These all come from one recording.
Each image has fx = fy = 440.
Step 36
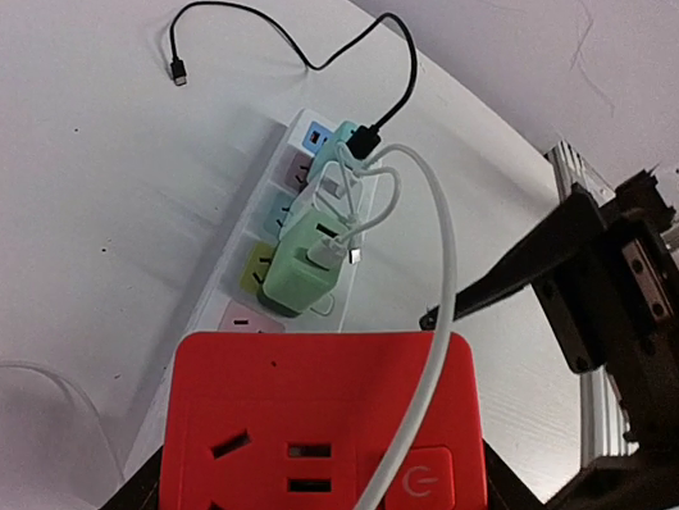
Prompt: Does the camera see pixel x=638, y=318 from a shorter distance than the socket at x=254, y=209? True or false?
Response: True

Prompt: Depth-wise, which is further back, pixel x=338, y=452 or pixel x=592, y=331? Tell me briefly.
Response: Pixel x=592, y=331, by depth.

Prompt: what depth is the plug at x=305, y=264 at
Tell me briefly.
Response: Close to 0.200 meters.

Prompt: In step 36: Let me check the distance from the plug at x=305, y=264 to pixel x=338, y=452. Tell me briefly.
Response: Around 0.132 meters, point to point.

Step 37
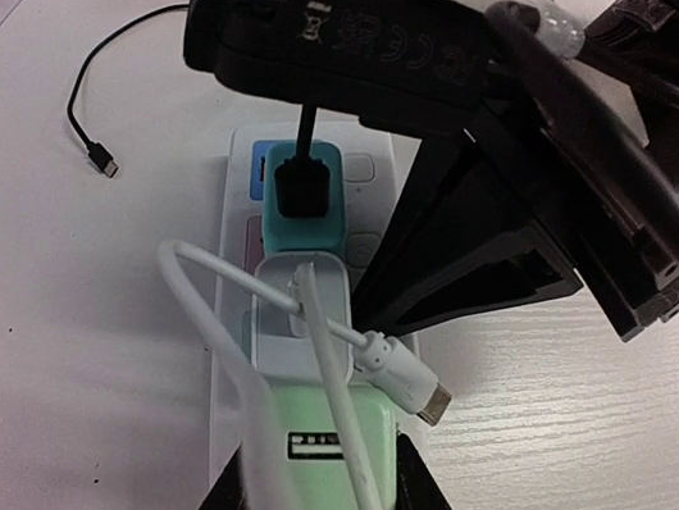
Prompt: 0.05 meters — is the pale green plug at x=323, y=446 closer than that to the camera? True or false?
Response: False

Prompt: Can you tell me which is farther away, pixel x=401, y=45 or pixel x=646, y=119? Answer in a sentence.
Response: It would be pixel x=646, y=119.

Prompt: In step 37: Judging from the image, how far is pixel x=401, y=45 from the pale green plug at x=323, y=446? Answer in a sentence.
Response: I'd say 0.071 meters.

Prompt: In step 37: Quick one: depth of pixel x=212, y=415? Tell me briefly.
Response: Around 0.148 meters.

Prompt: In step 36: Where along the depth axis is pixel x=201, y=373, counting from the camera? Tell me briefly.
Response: 0.080 meters, roughly.

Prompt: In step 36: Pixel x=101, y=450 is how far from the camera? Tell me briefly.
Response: Roughly 0.176 meters.

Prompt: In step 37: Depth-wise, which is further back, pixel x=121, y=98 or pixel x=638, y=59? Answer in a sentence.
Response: That would be pixel x=121, y=98.

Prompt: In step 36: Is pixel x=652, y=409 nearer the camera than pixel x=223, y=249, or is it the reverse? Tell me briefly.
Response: Pixel x=652, y=409, by the look of it.

